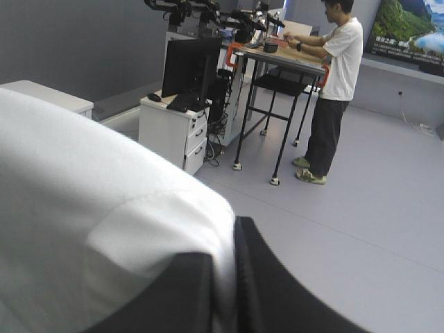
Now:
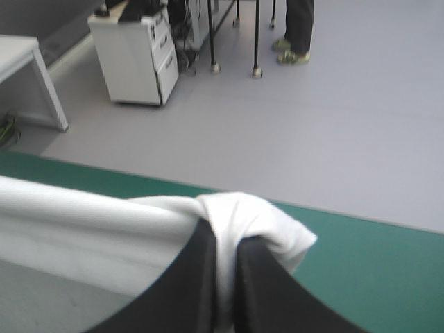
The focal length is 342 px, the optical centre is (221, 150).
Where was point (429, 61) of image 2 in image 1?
[438, 214]
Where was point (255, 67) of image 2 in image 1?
[274, 176]
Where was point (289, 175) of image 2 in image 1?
hidden
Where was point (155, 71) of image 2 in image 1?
[185, 154]
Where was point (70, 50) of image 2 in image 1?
[111, 118]
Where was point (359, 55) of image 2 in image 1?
[371, 191]
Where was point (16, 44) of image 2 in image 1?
[75, 102]
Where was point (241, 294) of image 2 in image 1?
on the gripper
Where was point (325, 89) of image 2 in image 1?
[336, 214]
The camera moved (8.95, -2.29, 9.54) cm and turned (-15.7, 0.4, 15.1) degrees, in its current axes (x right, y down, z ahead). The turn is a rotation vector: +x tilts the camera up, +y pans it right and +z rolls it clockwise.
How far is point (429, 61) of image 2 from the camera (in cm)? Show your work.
Same point in image 1: (438, 214)
Lens distortion: small
Corrected for the turn = (438, 214) rotated by (15.7, -0.4, -15.1) degrees = (434, 62)
Shift in x = 434 - 429 = 5 px, too small to triangulate
Depth by eye: about 274.3 cm
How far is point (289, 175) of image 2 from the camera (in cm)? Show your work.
Same point in image 1: hidden, so can't triangulate
Depth by eye: about 189.3 cm
